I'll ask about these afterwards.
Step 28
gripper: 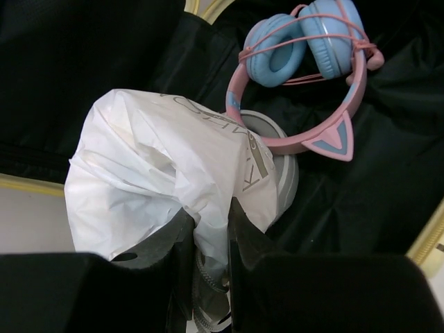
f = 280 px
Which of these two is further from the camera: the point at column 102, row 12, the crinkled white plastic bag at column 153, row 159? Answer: the point at column 102, row 12
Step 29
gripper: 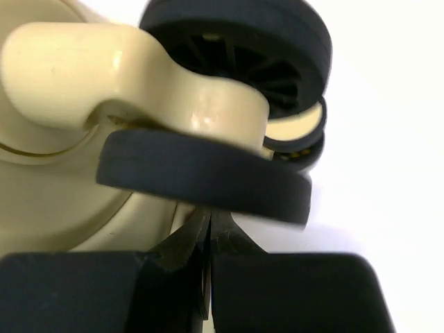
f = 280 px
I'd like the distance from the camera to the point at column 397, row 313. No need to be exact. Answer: 199 mm
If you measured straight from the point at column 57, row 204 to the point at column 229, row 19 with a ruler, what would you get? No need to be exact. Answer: 142 mm
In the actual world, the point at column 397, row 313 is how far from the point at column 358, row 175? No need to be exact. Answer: 105 mm
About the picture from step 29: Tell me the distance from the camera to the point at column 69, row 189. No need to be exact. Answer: 159 mm
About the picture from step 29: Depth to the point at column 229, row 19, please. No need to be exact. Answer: 71 mm
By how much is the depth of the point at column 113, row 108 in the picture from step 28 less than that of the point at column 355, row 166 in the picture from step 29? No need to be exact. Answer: 68 mm
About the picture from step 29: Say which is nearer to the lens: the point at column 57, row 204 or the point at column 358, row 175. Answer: the point at column 57, row 204
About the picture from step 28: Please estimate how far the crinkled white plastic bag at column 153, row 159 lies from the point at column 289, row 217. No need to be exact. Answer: 238 mm
